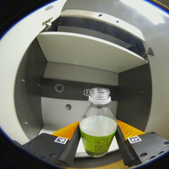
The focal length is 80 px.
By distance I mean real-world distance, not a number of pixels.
how far apart the spot at pixel (71,67) and the spot at pixel (147,81)
Answer:
The segment joining the spot at pixel (71,67) and the spot at pixel (147,81) has a length of 43 centimetres.
how far apart the spot at pixel (37,103) and the spot at pixel (36,61)
Answer:
The segment joining the spot at pixel (37,103) and the spot at pixel (36,61) has a length of 23 centimetres.
how far apart the spot at pixel (68,38) and the spot at pixel (85,52)
Answer:
The segment joining the spot at pixel (68,38) and the spot at pixel (85,52) has a length of 12 centimetres.
how much deeper in the frame is the spot at pixel (71,67) than the spot at pixel (68,38)
Answer:
Seen from the camera, the spot at pixel (71,67) lies further off than the spot at pixel (68,38) by about 23 centimetres.
Work out how much farther the spot at pixel (64,68) lies from the camera than the spot at pixel (36,61) does.
Answer:
With the spot at pixel (36,61) set to zero depth, the spot at pixel (64,68) sits at 17 centimetres.
From where this photo was taken, how far away is the spot at pixel (37,103)?
Answer:
The photo places the spot at pixel (37,103) at a depth of 32 centimetres.
